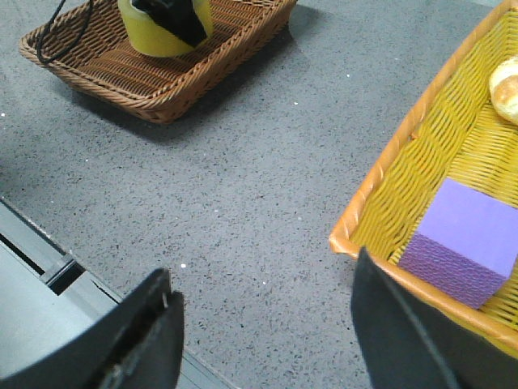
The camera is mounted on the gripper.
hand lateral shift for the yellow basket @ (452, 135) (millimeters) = right: 187
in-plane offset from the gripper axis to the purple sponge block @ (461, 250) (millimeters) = right: 128; down: 59
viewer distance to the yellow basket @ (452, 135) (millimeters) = 395
